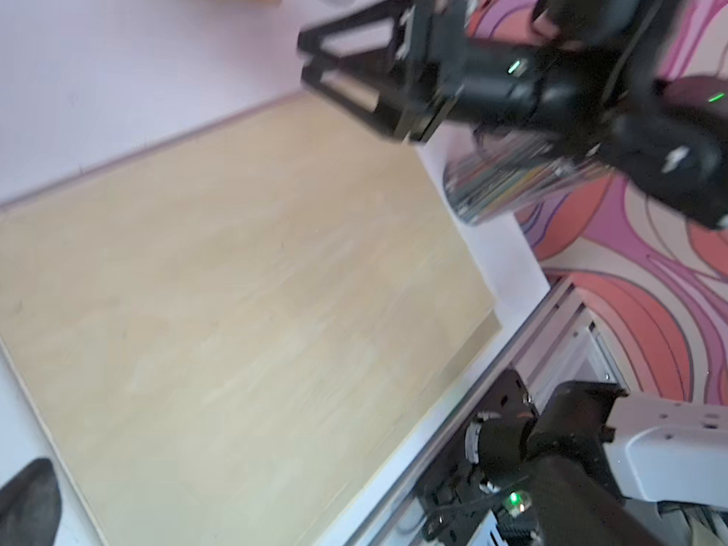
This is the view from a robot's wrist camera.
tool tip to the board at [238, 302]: 31.9 centimetres
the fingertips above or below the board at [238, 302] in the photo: below
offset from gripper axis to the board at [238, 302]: left by 4.9 centimetres and down by 16.0 centimetres
